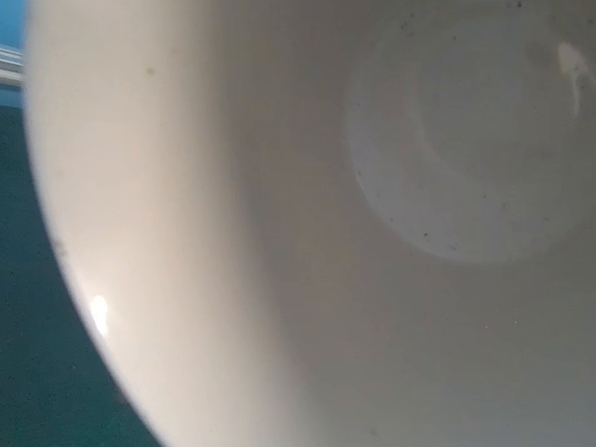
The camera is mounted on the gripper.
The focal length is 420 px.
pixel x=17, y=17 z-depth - 537 mm
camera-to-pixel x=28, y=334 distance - 412 mm
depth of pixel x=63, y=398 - 397 mm
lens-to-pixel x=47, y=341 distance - 420 mm
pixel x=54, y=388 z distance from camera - 396 mm
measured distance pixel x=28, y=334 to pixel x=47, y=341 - 16 mm
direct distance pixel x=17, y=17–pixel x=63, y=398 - 415 mm
